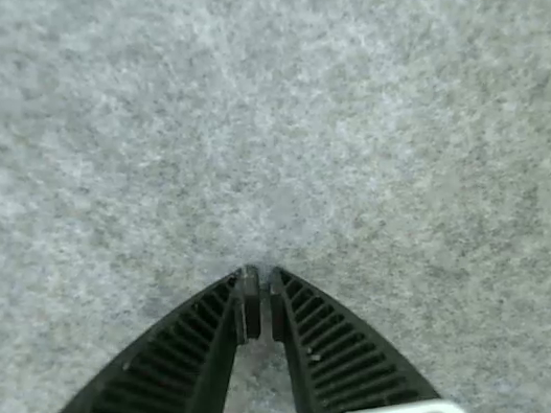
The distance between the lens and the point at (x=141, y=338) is 9.6 cm.
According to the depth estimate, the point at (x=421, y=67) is 11.2 cm from the camera.
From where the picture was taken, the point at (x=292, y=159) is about 11.6 cm away.
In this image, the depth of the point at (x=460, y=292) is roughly 12.8 cm.
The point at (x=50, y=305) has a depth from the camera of 12.1 cm.
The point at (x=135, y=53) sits 10.8 cm from the camera.
